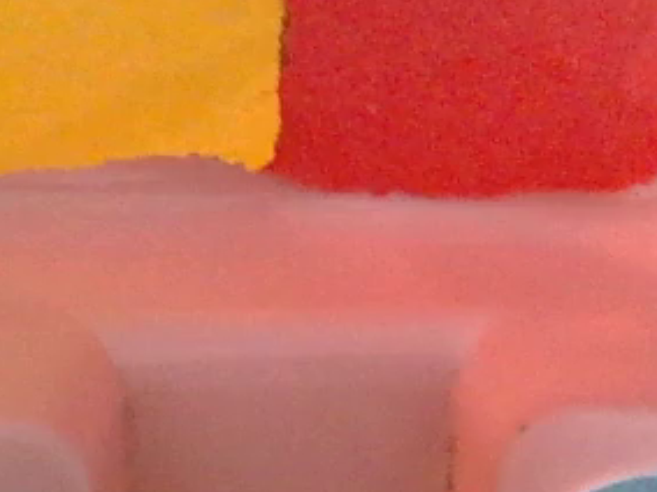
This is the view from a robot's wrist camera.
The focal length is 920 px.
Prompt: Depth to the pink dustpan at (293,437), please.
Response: Approx. 0.062 meters.

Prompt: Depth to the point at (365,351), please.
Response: Approx. 0.061 meters.

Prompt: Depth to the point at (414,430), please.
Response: Approx. 0.062 meters.

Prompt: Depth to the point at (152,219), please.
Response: Approx. 0.072 meters.

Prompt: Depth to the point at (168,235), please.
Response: Approx. 0.070 meters.

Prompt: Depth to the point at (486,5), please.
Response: Approx. 0.068 meters.

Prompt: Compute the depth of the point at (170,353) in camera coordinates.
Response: Approx. 0.061 meters.

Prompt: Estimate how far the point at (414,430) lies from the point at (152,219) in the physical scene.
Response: Approx. 0.026 meters.

